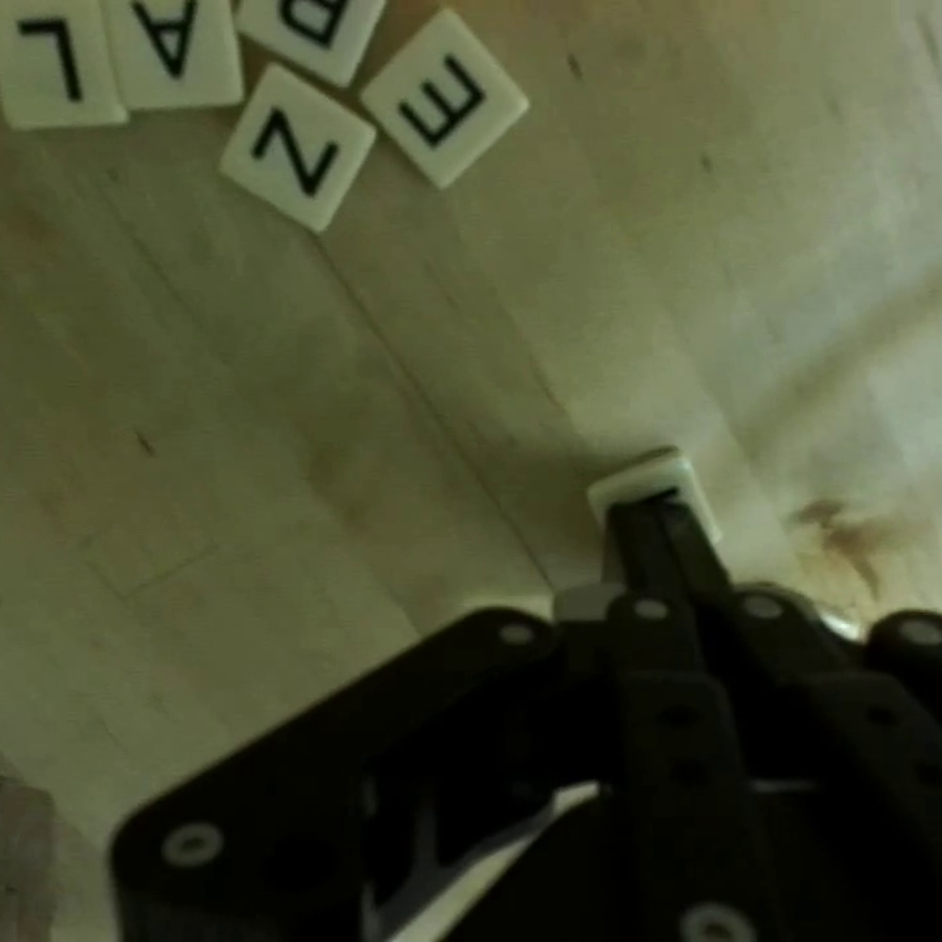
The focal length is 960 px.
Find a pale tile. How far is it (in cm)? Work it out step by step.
Pixel: (444, 100)
Edge pixels: (401, 50), (488, 146)
Apparent size = √((488 − 401)² + (146 − 50)²) = 130 px
Physical size ≈ 1.9 cm
Distance from the camera = focal length × physical size ÷ apparent size = 960 × 1.9 ÷ 130 = 14.0 cm
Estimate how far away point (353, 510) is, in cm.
17.6
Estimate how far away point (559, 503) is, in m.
0.173
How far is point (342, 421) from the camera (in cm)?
16.9
